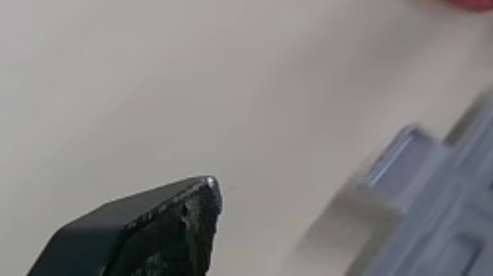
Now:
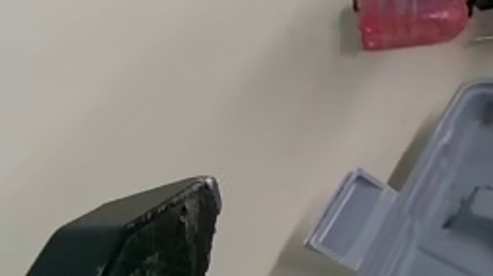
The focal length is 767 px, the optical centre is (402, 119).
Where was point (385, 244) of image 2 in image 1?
[433, 194]
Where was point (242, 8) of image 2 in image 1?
out of view
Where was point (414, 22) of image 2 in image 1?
out of view
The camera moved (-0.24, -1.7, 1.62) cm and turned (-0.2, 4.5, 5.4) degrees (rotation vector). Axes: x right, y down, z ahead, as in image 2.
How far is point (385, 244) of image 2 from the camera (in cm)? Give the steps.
In image 1: (433, 194)
Lens distortion: small
With the camera's turn undone = (433, 194) rotated by (0.2, -4.5, -5.4) degrees = (380, 191)
Parallax in y = 191 - 244 = -53 px
Pixels from centre = 191 - 119 = 72 px
Depth = (focal length × move down - pixels from centre × move ahead) / parallax = (767 × (-1.7) - 72 × 1.62) / (-53) = (-1303.9 - 116.64) / (-53) = -1420.54 / (-53) = 26.8 cm
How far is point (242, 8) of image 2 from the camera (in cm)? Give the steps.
In image 1: out of view, so can't triangulate
Estimated depth ≈ 42.6 cm
